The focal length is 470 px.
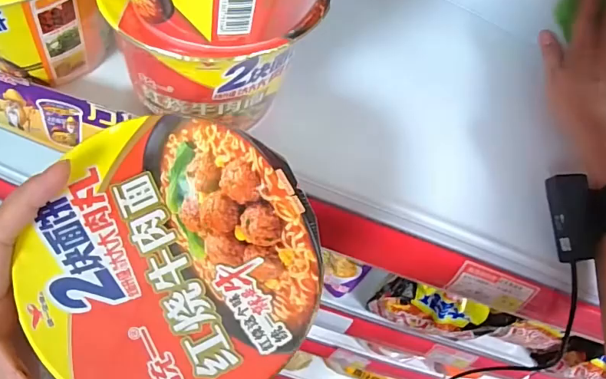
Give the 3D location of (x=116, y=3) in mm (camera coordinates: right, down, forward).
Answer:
(-103, -102, 230)

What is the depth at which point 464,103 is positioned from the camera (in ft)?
1.327

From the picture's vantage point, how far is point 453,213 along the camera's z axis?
351 millimetres

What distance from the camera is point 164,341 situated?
0.178 metres

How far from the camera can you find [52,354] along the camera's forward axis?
0.165m

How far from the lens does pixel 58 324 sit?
0.172 metres

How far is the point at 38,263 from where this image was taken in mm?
182

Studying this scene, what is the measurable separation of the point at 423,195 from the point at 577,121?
0.161 meters

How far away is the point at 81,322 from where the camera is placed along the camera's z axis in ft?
0.576

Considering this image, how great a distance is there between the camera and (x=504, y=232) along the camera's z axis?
0.349 m

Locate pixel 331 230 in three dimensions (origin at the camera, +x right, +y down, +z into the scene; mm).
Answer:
(21, 30, 349)

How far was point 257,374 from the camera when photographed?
0.585 ft

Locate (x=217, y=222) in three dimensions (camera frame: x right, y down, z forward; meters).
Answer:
(-0.038, 0.014, 0.206)
